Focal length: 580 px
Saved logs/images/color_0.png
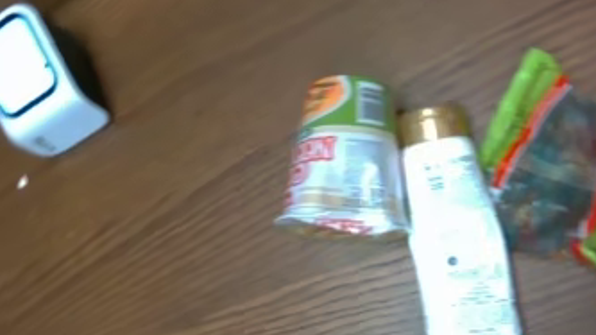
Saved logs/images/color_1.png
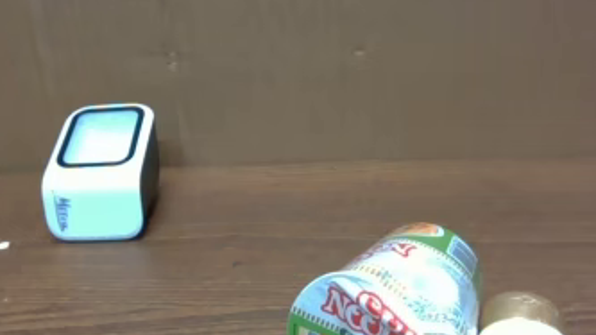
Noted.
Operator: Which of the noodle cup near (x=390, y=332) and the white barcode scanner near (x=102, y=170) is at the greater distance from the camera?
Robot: the white barcode scanner
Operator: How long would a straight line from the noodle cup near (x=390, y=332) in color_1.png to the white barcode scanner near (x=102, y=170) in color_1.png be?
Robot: 12.1 in
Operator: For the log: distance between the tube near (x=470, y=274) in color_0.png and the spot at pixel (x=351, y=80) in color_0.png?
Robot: 6.2 in
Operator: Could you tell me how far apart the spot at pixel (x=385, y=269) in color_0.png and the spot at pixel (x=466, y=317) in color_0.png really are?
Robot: 3.0 in
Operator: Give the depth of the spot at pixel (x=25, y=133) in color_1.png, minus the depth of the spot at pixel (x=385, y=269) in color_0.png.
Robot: 7.2 in
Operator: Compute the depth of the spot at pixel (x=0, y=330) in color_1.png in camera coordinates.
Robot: 15.3 in
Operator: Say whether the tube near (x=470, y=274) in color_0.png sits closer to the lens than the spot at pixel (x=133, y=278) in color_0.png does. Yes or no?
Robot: yes
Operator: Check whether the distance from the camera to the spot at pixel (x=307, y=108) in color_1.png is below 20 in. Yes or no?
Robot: no
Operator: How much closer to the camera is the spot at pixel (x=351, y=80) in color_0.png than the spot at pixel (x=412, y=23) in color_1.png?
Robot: 5.9 in
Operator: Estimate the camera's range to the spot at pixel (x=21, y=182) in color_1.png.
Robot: 24.7 in
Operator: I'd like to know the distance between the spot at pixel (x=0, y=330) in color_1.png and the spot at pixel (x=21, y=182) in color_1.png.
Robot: 10.9 in
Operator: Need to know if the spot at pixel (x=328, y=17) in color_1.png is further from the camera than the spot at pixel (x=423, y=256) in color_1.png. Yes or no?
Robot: yes
